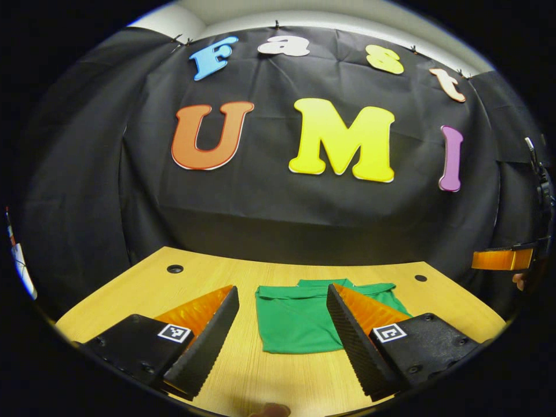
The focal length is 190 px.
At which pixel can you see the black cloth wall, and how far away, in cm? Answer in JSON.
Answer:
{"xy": [266, 220], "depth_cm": 57.7}

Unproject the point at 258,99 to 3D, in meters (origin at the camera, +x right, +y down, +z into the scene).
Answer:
(-0.074, -0.430, 0.542)

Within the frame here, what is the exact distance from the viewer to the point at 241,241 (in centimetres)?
60.6

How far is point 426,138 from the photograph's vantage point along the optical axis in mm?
446

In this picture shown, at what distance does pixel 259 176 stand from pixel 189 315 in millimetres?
517

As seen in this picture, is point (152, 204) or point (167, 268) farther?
point (152, 204)

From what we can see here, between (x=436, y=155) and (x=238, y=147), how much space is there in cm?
68.1

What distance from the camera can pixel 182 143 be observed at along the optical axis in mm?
566

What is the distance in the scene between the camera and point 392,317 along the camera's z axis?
0.07 metres

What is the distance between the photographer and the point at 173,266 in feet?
1.57

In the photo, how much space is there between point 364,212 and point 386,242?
0.17 metres

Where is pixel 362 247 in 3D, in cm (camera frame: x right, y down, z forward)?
(28.8, 15.0, 57.2)

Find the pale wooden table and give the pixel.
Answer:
(277, 370)

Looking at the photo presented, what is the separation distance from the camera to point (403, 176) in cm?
49.0

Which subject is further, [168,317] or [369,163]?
[369,163]

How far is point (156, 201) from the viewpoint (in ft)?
1.93

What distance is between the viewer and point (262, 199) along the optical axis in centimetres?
57.0

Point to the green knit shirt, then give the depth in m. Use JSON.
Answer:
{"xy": [297, 315], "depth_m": 0.320}

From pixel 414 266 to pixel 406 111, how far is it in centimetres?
66.0

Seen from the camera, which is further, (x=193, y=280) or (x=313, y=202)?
(x=313, y=202)
